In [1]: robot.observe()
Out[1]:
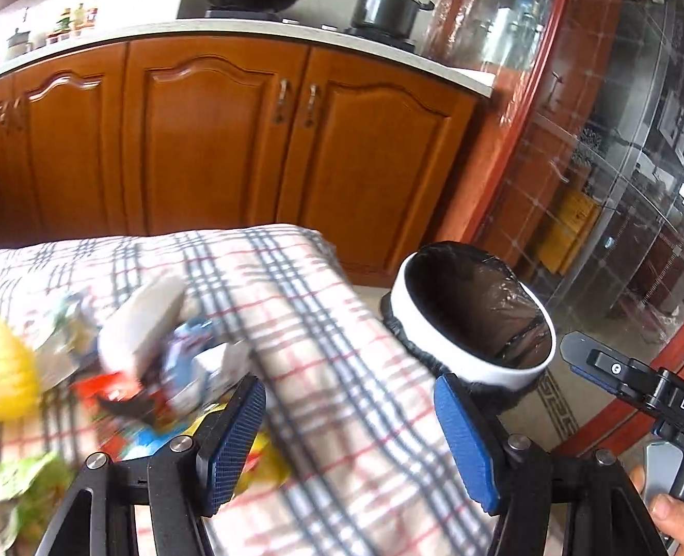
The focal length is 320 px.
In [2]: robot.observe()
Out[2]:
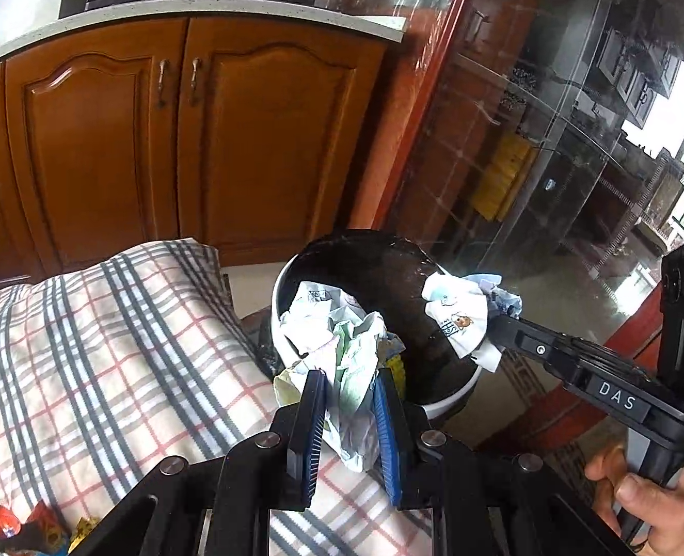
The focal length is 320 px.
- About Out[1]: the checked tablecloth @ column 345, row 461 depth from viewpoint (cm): 18.3
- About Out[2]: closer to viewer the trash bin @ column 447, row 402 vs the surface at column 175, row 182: trash bin @ column 447, row 402
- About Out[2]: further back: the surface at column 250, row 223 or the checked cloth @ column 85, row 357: surface at column 250, row 223
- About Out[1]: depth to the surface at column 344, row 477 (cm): 17.3
